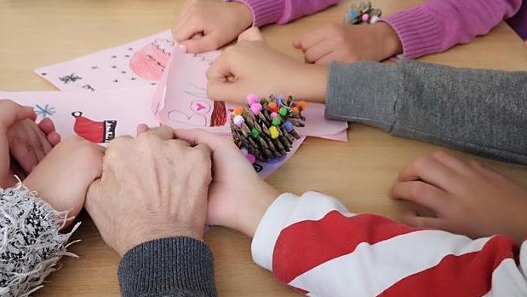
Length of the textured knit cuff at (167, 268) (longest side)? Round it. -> around 3 inches
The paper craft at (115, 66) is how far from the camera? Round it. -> around 31 inches
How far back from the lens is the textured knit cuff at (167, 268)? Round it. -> around 22 inches
